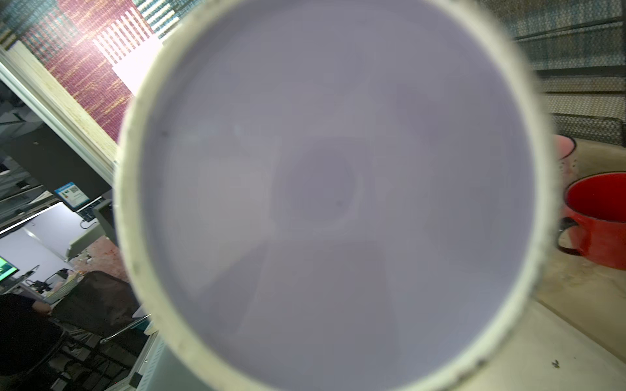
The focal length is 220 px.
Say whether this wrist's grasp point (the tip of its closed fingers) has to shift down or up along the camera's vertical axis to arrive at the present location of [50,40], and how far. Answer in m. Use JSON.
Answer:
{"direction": "up", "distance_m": 0.391}

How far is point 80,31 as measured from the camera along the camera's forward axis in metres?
0.524

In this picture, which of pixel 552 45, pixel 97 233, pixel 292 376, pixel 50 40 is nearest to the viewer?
pixel 292 376

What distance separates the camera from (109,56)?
0.548 meters

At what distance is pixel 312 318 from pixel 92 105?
815 mm

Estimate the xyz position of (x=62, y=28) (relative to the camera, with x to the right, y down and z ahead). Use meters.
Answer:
(-0.582, -0.362, 0.518)

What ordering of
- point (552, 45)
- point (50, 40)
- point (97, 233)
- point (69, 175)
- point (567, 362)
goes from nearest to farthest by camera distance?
point (567, 362)
point (552, 45)
point (50, 40)
point (69, 175)
point (97, 233)

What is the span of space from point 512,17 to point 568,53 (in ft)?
0.423

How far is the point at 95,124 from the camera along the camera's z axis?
60.1cm

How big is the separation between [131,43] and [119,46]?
0.104ft

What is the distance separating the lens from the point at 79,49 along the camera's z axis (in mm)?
536

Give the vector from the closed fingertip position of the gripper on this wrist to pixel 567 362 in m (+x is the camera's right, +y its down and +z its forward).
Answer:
(0.290, 0.127, 0.152)

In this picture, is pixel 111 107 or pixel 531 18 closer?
pixel 531 18

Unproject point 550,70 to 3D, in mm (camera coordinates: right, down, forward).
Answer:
(503, -239, 459)

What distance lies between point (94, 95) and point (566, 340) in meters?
1.006

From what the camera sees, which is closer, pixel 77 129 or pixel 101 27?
pixel 101 27

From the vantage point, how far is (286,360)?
6.0 centimetres

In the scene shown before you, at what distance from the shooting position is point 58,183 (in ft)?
2.197

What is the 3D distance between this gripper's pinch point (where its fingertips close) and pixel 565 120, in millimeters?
685

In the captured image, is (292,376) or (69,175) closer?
(292,376)

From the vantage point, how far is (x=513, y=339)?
0.283m

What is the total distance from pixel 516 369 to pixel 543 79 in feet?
1.783

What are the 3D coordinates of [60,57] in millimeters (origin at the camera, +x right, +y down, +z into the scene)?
(-609, -311, 538)

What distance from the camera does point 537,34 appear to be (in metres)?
0.452

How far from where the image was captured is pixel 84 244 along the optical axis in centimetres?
75.8

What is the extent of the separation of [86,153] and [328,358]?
832 millimetres

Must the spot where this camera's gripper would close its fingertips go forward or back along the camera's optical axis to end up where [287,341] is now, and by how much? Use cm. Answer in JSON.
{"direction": "back", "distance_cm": 3.2}
